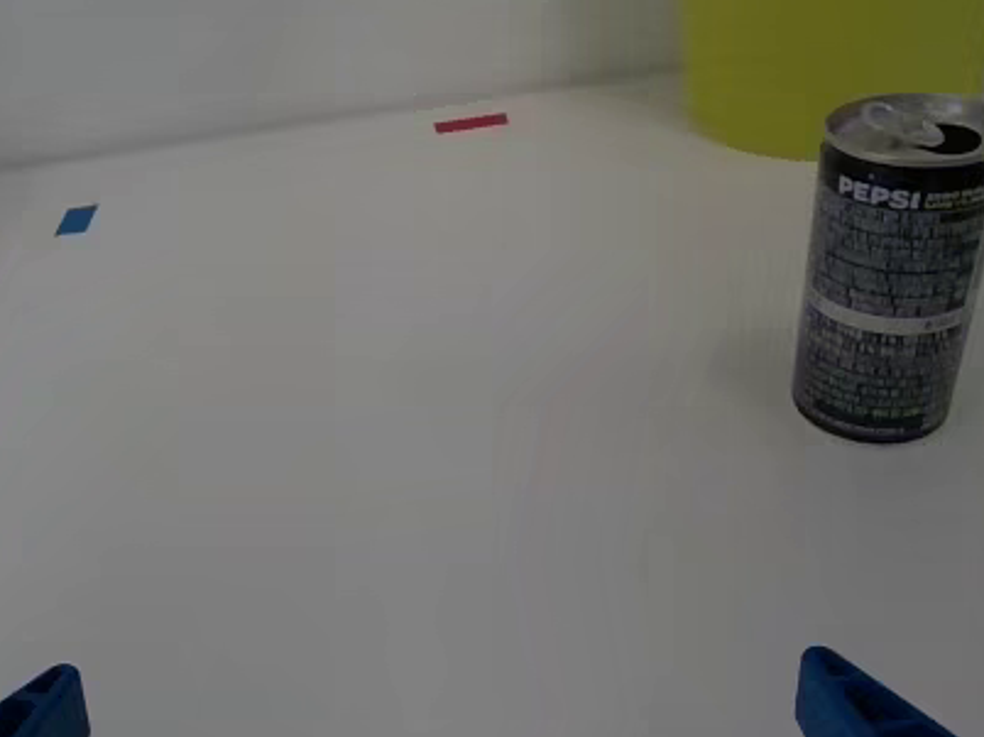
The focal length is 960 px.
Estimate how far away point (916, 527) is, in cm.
28.7
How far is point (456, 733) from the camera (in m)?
0.246
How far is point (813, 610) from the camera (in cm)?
26.5
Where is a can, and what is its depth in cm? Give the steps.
Pixel: (904, 219)
Endpoints: (854, 439), (928, 94)
Apparent size = sqrt((928 - 854)^2 + (439 - 94)^2) = 353 px
Actual size ≈ 11.1 cm
Depth = focal length * actual size / apparent size = 960 * 11.1 / 353 = 30.2 cm
